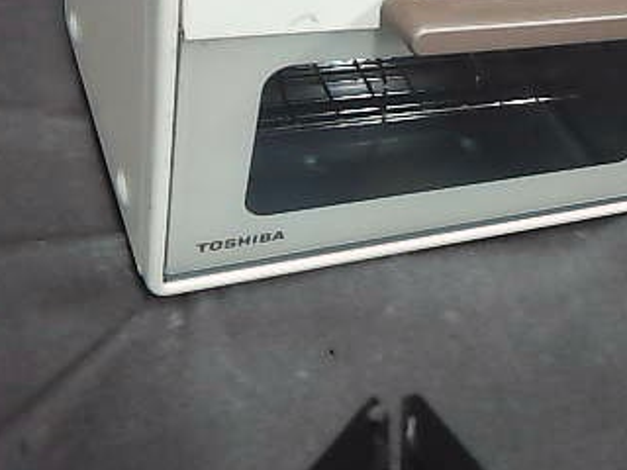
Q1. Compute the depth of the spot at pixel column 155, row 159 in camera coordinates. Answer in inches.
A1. About 14.0 inches.

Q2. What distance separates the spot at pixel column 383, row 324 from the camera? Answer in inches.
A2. About 18.1 inches.

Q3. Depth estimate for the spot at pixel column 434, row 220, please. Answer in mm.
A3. About 460 millimetres.

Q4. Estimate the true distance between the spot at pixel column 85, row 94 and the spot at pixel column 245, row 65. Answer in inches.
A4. About 9.3 inches.

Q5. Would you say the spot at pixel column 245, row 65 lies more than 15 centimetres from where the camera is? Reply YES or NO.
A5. YES.

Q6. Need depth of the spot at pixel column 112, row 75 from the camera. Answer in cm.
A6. About 41.1 centimetres.

